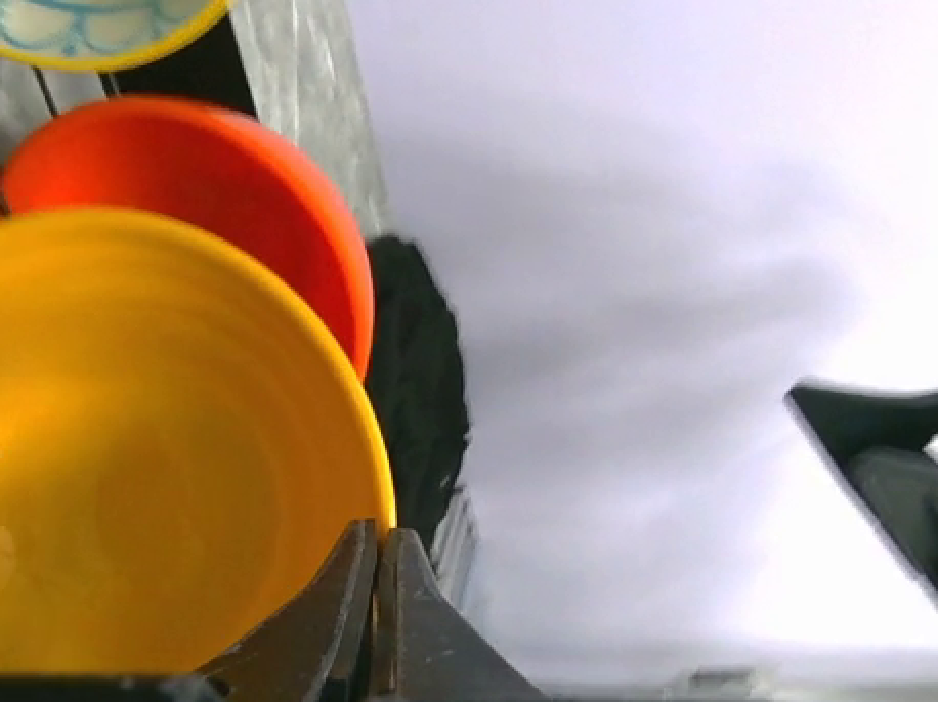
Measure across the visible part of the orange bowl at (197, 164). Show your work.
Actual size ≈ 8.8 cm
Edge pixels: (48, 125), (370, 277)
Apparent size = √((370 - 48)² + (277 - 125)²) = 356 px
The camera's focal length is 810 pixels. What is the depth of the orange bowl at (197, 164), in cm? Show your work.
Depth = focal length · actual size / apparent size = 810 · 8.8 / 356 = 20.0 cm
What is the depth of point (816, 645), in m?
0.83
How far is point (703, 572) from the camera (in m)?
0.80
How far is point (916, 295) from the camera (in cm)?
60.8
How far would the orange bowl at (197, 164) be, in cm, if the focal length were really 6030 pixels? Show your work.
Depth = focal length · actual size / apparent size = 6030 · 8.8 / 356 = 149.1 cm
